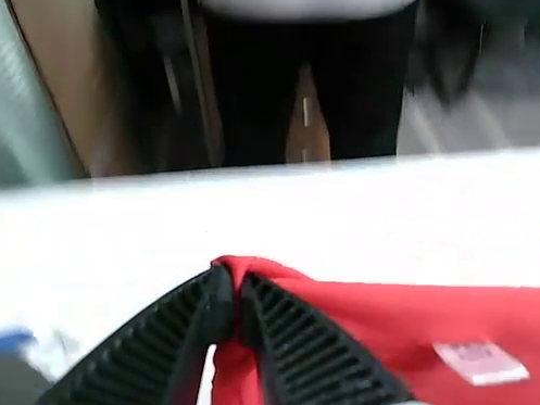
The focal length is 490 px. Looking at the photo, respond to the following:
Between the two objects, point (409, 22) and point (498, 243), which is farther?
point (409, 22)

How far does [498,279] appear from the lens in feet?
1.566

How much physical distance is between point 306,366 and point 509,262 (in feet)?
1.506

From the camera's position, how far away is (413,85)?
6.612 feet

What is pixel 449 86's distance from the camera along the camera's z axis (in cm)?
199.5

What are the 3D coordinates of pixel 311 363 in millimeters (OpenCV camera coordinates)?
(8, 31, 95)

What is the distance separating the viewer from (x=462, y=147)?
5.632 ft

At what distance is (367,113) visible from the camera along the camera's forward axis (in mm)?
913

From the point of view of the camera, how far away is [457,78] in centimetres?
202.4

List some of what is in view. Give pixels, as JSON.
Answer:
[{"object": "red shirt", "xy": [477, 318]}]

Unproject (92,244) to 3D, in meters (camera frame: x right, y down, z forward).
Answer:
(-0.194, 0.046, 0.534)

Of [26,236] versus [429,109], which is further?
[429,109]

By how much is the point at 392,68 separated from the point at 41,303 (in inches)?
26.13

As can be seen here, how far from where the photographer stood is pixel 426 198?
22.05 inches

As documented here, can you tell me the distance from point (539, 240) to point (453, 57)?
1838 mm

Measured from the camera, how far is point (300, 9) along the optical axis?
2.470ft

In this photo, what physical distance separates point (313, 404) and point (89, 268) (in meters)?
0.470

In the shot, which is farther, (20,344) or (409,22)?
(409,22)
